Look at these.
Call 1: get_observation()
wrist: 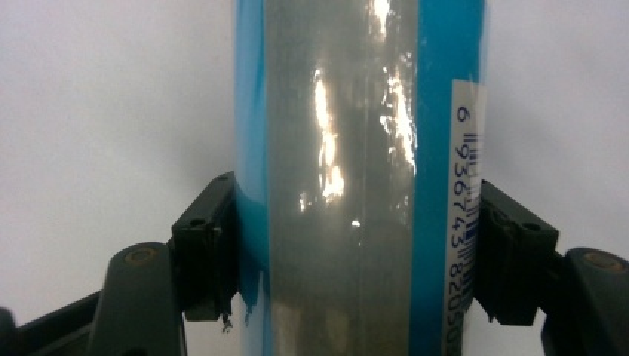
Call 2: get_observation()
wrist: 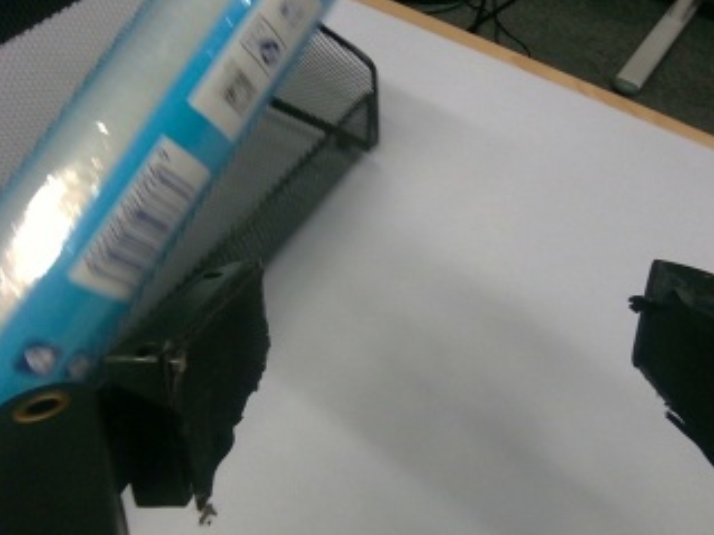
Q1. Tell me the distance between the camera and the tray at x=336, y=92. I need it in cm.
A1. 30cm.

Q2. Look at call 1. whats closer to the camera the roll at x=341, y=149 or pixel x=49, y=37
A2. The roll at x=341, y=149.

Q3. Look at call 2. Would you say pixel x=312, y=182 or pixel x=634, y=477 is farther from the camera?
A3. Pixel x=312, y=182.

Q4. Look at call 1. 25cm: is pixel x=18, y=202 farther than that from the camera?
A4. No.

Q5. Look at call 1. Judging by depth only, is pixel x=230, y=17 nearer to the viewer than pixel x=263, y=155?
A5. No.

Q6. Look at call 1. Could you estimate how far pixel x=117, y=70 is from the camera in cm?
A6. 11cm.

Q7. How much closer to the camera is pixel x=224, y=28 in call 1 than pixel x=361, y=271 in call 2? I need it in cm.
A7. 17cm.

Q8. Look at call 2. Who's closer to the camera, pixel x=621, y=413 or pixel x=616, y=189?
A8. Pixel x=621, y=413.

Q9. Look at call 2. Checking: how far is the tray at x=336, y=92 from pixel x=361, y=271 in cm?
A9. 11cm.

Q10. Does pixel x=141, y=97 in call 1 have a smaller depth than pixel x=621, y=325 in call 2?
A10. Yes.

